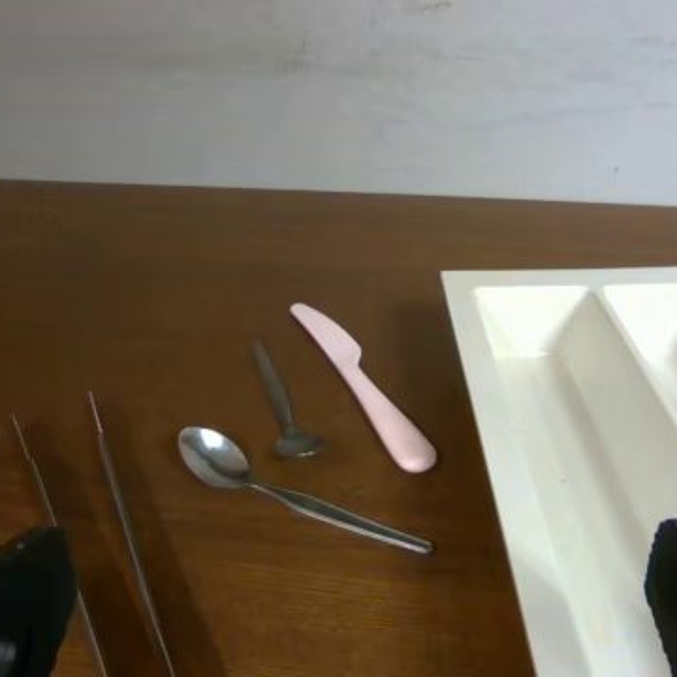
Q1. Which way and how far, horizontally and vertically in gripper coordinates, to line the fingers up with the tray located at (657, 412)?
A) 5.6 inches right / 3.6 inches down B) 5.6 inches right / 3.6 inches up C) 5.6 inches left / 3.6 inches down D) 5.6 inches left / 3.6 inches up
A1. A

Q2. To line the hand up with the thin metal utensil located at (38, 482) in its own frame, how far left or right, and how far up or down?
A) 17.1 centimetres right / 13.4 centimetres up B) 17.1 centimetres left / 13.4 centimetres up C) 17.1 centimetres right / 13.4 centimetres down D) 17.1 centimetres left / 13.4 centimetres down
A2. D

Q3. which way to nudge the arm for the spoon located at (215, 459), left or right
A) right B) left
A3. B

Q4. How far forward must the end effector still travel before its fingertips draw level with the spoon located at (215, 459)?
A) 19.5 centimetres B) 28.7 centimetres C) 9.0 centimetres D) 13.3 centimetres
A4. A

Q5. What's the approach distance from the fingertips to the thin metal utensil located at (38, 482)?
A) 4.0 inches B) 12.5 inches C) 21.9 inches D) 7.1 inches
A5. D

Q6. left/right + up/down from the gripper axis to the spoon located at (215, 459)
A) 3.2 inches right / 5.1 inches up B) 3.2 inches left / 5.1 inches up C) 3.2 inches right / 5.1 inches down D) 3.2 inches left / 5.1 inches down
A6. D

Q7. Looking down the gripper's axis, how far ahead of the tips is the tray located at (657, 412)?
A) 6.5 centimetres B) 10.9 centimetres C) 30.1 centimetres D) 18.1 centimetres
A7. D

